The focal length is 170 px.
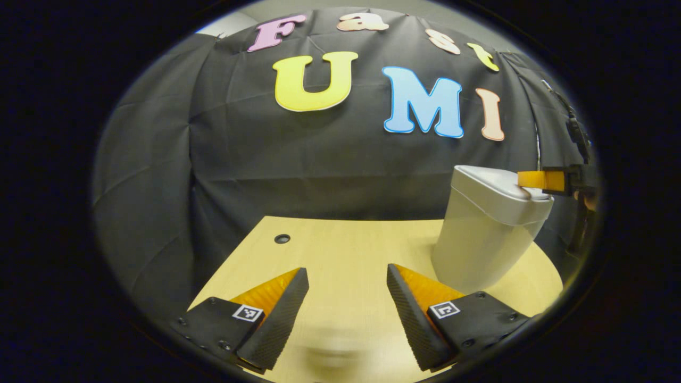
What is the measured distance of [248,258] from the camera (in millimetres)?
434

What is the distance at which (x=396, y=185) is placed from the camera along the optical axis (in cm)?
66.0

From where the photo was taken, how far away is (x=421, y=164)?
0.624 meters

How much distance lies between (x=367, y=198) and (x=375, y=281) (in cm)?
38.7

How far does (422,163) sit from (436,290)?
2.093ft

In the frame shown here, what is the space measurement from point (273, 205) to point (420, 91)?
0.832m

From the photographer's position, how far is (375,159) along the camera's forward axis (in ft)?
2.040

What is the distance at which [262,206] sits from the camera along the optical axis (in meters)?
0.715

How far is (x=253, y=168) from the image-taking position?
0.647 metres

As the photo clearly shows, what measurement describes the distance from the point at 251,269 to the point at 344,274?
0.262 m

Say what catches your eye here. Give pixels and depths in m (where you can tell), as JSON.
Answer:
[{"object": "grey desktop bin", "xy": [487, 239]}, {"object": "light wooden table", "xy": [340, 250], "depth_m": 0.499}]

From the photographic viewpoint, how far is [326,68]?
0.492 meters

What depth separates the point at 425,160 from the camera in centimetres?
61.6

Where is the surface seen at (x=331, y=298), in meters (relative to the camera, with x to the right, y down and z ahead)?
(-0.023, 0.269, 0.323)

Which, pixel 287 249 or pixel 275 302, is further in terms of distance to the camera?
pixel 287 249

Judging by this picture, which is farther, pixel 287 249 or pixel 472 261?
pixel 287 249

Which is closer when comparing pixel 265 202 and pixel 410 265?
pixel 410 265

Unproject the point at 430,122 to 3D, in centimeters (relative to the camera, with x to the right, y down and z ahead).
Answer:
(35.3, -32.8, 55.4)
